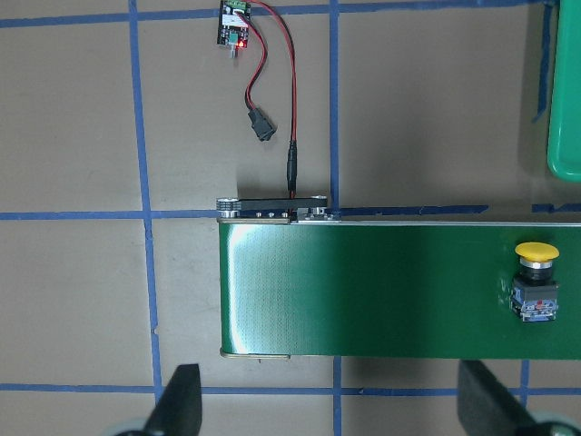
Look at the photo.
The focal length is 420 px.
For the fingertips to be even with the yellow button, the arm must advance 27.7cm.
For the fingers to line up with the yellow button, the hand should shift 23.6cm right.
